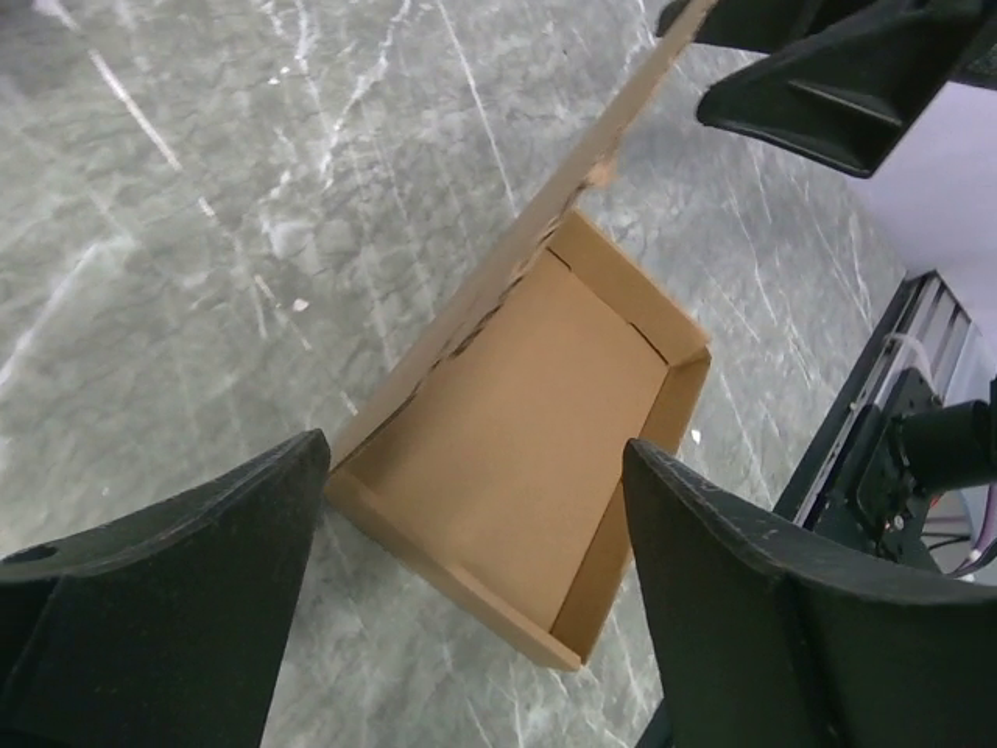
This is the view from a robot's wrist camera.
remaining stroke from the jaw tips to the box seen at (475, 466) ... 69 millimetres.
